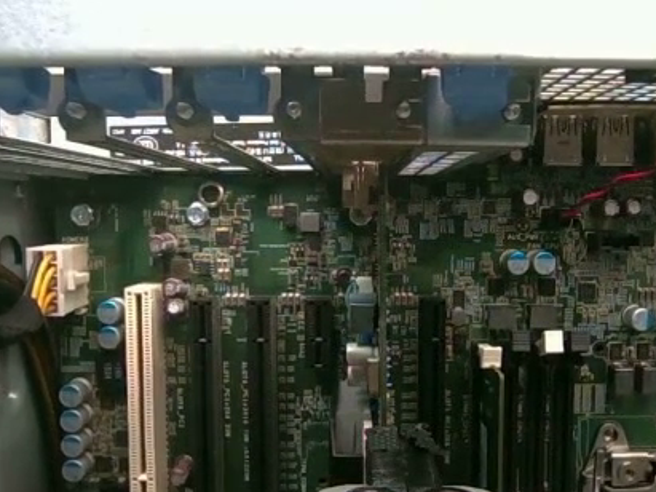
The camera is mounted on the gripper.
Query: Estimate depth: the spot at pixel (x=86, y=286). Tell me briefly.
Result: 9.0 in or so.
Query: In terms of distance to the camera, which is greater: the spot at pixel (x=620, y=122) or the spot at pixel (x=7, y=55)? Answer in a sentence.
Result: That would be the spot at pixel (x=620, y=122).
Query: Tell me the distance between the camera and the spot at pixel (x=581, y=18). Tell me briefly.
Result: Roughly 3.0 in from the viewpoint.
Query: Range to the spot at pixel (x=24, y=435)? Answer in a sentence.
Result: That's 8.8 in.
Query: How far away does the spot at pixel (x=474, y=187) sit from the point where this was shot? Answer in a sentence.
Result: The depth is 8.9 in.
